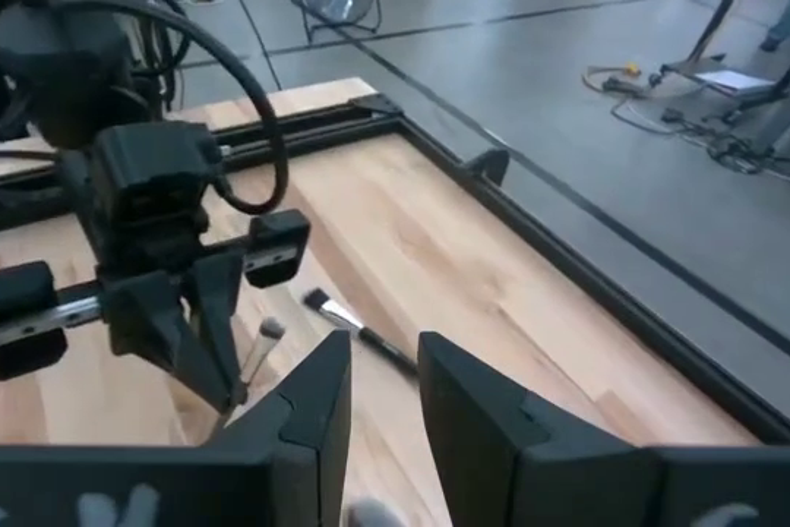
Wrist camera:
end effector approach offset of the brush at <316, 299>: 12in
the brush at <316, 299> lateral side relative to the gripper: left
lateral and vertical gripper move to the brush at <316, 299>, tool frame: left 1in and down 5in
